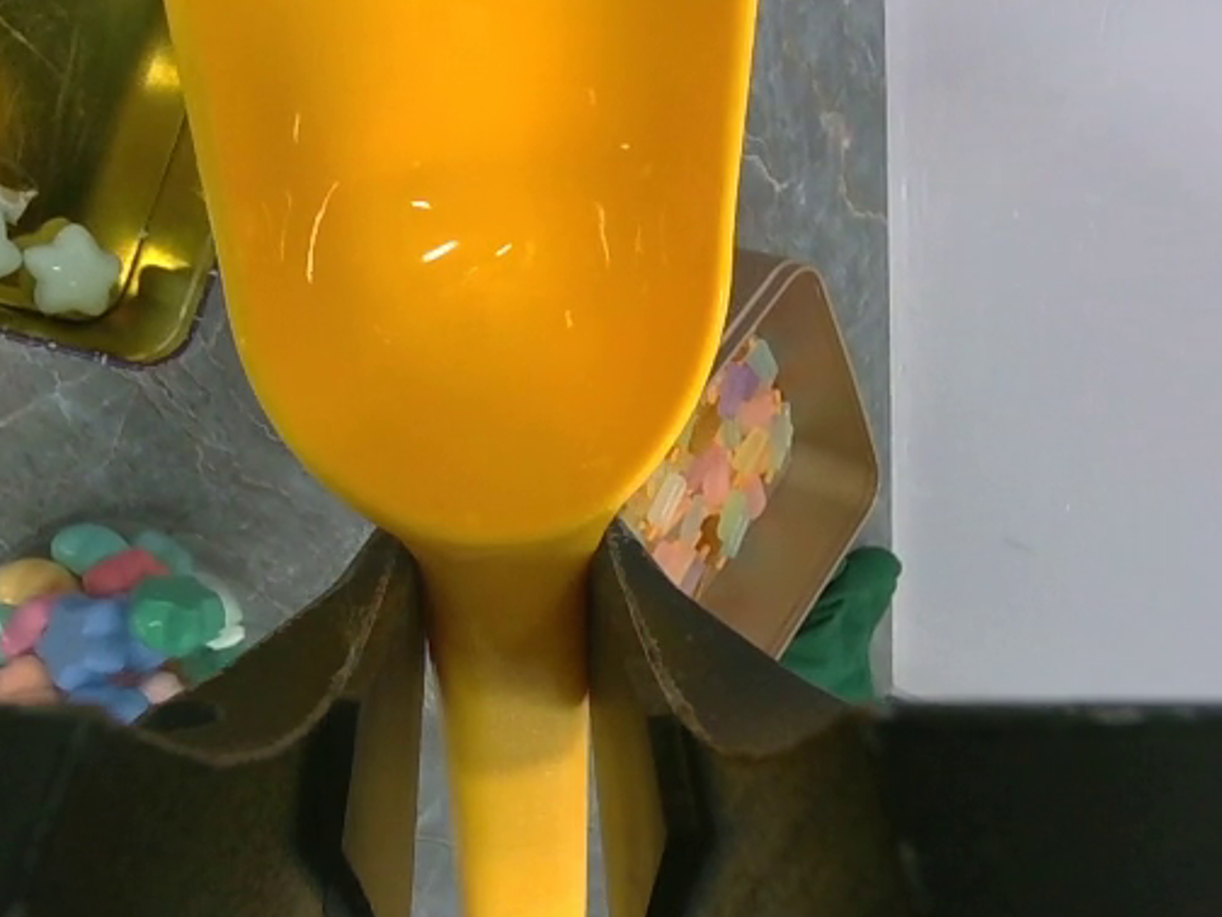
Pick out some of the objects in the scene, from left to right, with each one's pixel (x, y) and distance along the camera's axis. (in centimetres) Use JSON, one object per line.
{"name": "pastel candy piece", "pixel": [25, 627], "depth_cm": 23.7}
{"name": "star-shaped candy", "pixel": [71, 272], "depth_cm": 24.6}
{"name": "pastel candy piece", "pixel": [78, 549], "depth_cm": 26.3}
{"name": "pastel candy piece", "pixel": [120, 573], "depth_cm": 25.2}
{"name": "pastel candy piece", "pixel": [163, 547], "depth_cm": 28.1}
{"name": "pastel candy piece", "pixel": [170, 614], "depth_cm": 23.4}
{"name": "colorful candy pile", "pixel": [697, 510], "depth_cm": 48.9}
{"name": "brown plastic container", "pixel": [818, 500], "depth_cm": 53.6}
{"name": "green cloth", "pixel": [830, 651], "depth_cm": 61.1}

